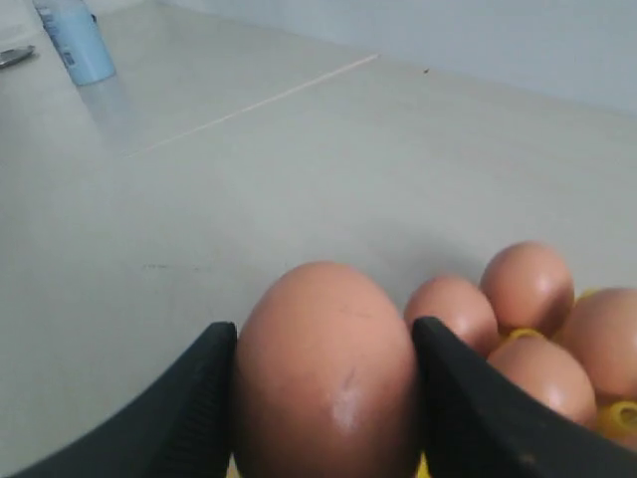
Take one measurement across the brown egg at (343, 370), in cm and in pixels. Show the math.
True span ≈ 3.8 cm
Edge pixels: (234, 370), (417, 370)
Span in the image = 417 - 234 = 183 px
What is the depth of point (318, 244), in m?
0.39
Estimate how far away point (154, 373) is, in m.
0.32
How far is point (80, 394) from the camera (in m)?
0.32
